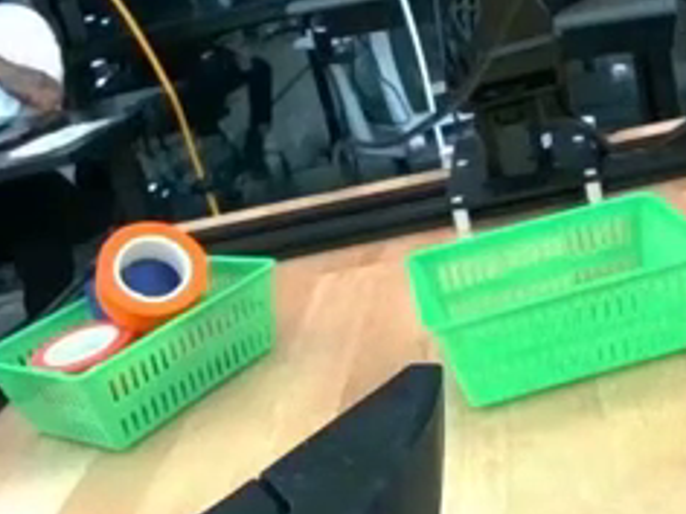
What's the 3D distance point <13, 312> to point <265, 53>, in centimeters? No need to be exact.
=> 112 cm
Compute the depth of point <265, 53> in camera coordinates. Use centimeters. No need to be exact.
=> 310 cm
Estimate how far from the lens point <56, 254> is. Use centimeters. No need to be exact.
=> 263 cm
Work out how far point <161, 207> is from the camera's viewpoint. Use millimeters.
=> 2603 mm
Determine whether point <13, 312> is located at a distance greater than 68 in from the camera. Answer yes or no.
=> Yes
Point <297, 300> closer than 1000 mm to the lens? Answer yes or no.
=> Yes
